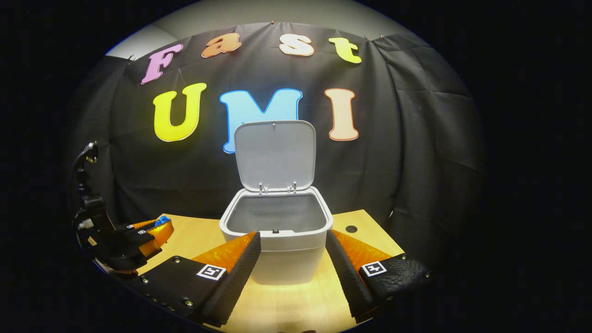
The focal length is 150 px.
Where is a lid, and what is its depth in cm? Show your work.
Position in the image: (274, 144)
Edges: (235, 156), (315, 155)
Apparent span = sqrt((315 - 235)^2 + (156 - 155)^2) = 80 px
True span: about 20.2 cm
Distance = focal length * true span / apparent span = 150 * 20.2 / 80 = 37.9 cm
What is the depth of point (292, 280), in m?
0.292
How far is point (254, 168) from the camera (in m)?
0.370
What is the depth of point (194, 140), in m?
0.532
